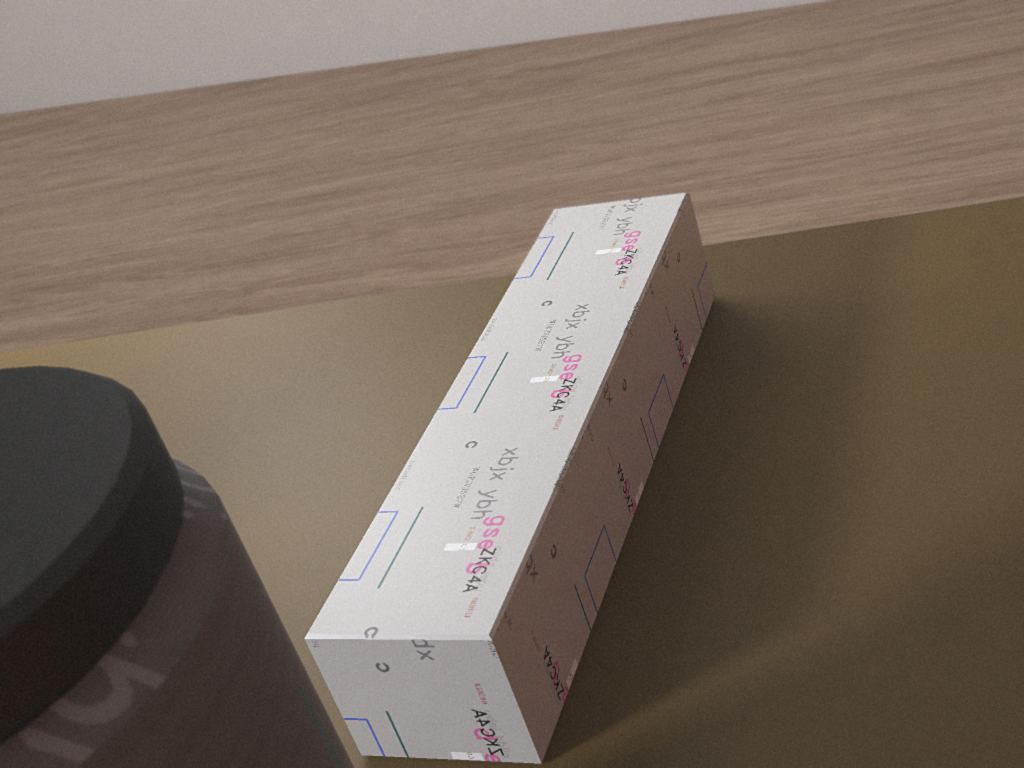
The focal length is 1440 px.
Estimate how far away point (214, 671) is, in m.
0.19
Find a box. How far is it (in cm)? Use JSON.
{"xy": [519, 494], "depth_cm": 34.4}
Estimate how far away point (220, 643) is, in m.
0.19
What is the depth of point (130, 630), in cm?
18.0
